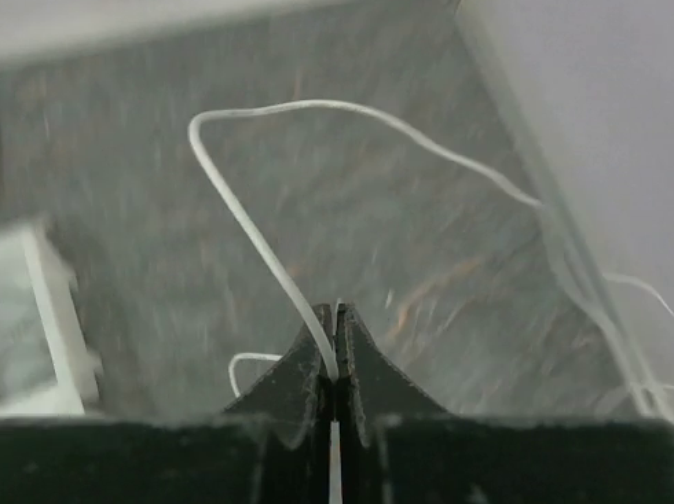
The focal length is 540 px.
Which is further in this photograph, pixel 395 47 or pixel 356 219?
pixel 395 47

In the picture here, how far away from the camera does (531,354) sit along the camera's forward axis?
19.08 inches

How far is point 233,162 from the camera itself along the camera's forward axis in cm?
55.9

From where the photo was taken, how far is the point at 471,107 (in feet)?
1.928

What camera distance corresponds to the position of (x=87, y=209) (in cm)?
53.8

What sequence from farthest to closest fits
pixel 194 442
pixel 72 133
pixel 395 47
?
pixel 395 47 → pixel 72 133 → pixel 194 442

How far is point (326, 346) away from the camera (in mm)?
111

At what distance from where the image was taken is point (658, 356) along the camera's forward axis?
0.478 meters

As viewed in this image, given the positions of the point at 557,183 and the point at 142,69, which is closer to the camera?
the point at 557,183

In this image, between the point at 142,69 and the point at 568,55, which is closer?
the point at 568,55

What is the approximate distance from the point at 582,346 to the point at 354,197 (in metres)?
0.258

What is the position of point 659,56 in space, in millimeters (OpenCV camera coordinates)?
(252, -153, 415)

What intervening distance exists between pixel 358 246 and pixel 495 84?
0.254 meters

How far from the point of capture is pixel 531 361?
48.2 cm

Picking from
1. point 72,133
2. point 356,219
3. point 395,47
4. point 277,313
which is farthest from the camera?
point 395,47

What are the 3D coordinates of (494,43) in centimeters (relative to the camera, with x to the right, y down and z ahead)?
(18.6, -24.7, 63.1)

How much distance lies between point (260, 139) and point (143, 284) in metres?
0.192

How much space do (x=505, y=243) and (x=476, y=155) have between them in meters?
0.102

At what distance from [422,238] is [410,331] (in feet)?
0.312

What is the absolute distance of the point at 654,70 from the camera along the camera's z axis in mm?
424

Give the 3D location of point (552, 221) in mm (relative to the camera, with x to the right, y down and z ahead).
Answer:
(216, -30, 535)

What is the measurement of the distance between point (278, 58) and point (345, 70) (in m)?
0.079

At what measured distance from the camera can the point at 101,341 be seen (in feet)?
1.600
